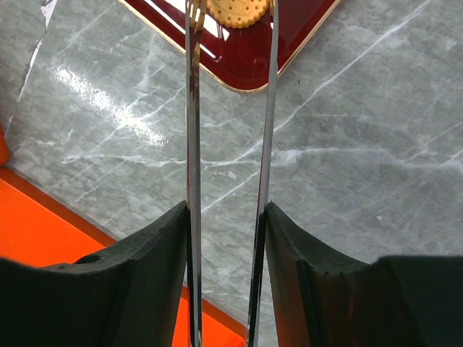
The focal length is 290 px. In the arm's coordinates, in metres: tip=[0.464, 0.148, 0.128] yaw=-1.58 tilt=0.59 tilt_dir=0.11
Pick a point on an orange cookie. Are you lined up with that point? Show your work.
Orange cookie: pixel (234, 14)
Spot straight below the gripper: (242, 157)
Gap right in the picture: about -0.005 m
Gap up in the picture: about 0.112 m
Picture right, in the arm's axes = (cos(yaw), sin(yaw)) = (cos(-1.58), sin(-1.58)) = (-0.009, -1.000)
Picture up, in the arm's axes = (-sin(yaw), cos(yaw)) = (1.000, -0.009)
Move = gap right * picture right + gap up * picture up = -0.005 * (-0.009, -1.000) + 0.112 * (1.000, -0.009) = (0.112, 0.004) m
Target = tip + move = (0.464, 0.148) + (0.112, 0.004) = (0.576, 0.152) m
Length of the move = sqrt(0.112^2 + 0.004^2) = 0.112 m
Lined up (within 0.02 m)? 0.112 >= 0.02, so no
